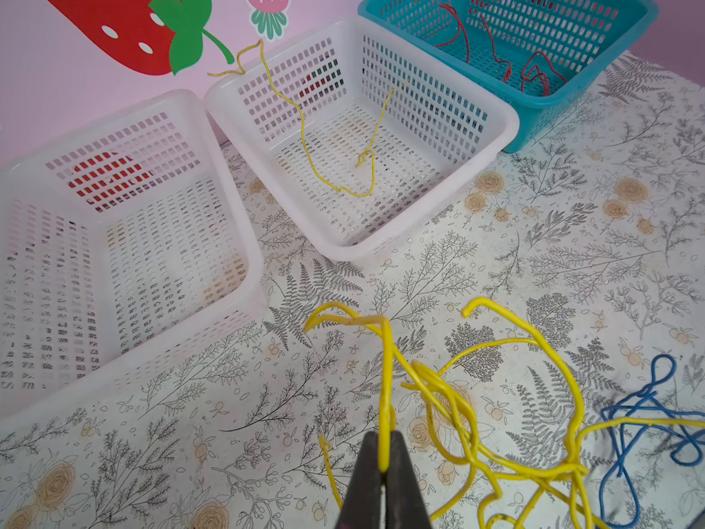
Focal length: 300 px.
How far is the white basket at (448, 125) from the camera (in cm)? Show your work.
Physical size ≈ 26.3 cm
Edges: (270, 191), (438, 60)
Size in pixels = √((438 - 270)² + (191 - 60)²) = 213 px
Distance from the camera = focal length × physical size / size in pixels = 300 × 26.3 / 213 = 37.0 cm
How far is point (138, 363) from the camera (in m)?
0.25
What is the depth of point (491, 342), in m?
0.33
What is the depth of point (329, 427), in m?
0.31
